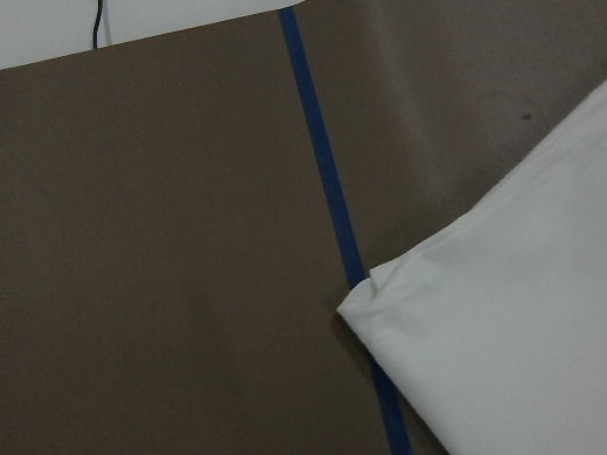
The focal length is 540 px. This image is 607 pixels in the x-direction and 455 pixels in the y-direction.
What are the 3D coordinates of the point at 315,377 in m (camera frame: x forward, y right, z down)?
(0.287, 0.007, 0.080)

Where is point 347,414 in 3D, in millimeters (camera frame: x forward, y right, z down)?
(280, 23, 97)

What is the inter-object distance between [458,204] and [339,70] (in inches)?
4.53

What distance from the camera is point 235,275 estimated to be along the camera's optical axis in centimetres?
31.0

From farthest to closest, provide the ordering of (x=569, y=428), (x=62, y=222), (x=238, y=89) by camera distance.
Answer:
(x=238, y=89), (x=62, y=222), (x=569, y=428)

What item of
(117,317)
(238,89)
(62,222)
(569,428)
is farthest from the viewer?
(238,89)

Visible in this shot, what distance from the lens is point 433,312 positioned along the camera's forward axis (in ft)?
0.963

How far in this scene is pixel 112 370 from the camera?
0.296m

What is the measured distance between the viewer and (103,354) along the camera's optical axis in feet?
0.982

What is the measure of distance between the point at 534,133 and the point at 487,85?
4.2cm

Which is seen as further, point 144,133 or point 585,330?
point 144,133

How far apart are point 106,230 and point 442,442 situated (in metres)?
0.222

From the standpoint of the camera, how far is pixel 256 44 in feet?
1.182

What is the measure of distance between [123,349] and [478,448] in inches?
7.65

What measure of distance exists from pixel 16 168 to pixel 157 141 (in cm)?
9.1

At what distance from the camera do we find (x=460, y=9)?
36.0 cm

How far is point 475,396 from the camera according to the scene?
0.909 ft

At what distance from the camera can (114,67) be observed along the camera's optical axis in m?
0.363

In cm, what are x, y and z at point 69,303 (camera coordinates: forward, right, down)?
(31.1, -13.5, 4.4)

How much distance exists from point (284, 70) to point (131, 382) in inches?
8.31

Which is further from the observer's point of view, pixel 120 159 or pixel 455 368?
pixel 120 159

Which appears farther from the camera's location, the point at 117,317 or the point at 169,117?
the point at 169,117

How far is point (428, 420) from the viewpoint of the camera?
274 mm
